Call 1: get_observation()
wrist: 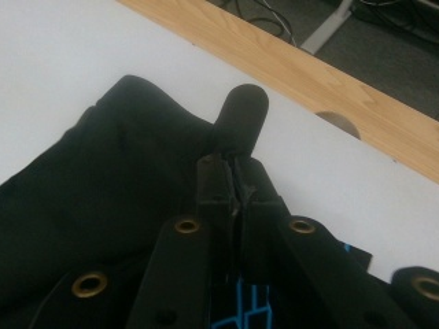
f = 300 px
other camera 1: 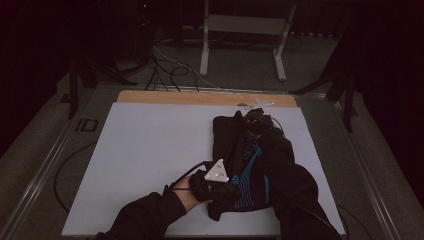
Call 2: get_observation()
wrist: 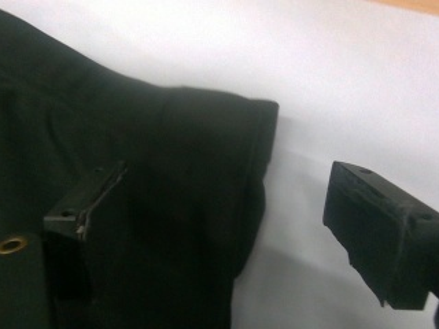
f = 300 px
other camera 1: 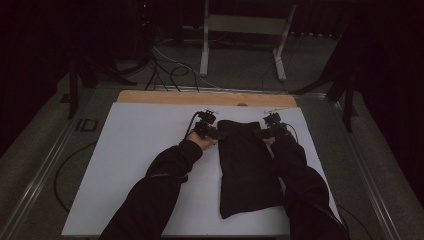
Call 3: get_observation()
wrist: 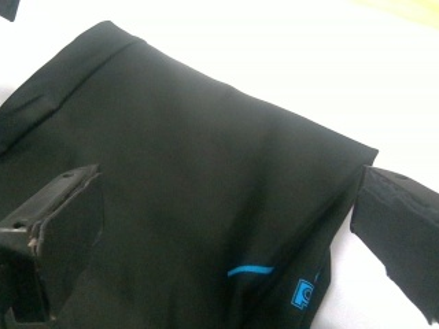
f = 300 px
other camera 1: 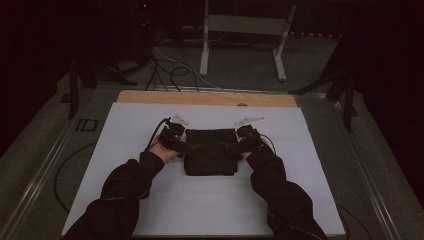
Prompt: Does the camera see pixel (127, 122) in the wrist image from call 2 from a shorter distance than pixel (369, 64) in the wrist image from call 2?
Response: Yes.

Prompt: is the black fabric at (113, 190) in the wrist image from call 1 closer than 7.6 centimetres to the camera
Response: No.

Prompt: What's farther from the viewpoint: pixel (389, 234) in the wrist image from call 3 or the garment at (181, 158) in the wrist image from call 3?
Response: Given pixel (389, 234) in the wrist image from call 3 and the garment at (181, 158) in the wrist image from call 3, the farther one from the lens is the garment at (181, 158) in the wrist image from call 3.

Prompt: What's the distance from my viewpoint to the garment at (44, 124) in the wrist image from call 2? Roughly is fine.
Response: From the lens, the garment at (44, 124) in the wrist image from call 2 is about 14 centimetres away.

